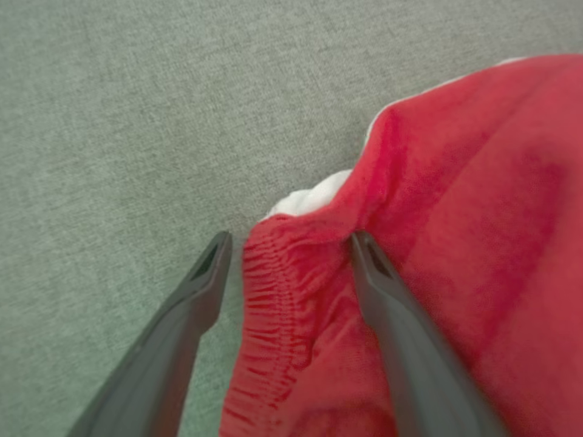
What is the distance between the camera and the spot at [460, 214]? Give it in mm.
79 millimeters
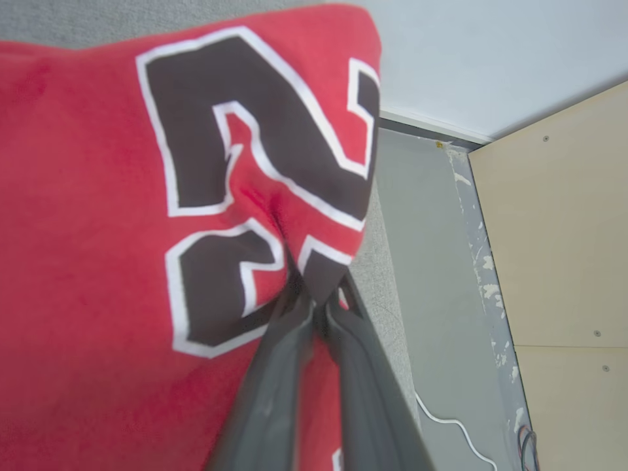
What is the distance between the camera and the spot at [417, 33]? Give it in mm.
522 millimeters
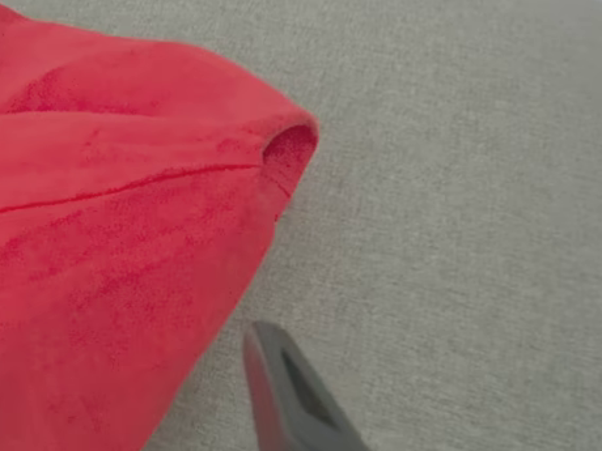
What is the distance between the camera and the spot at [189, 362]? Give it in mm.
174 millimeters
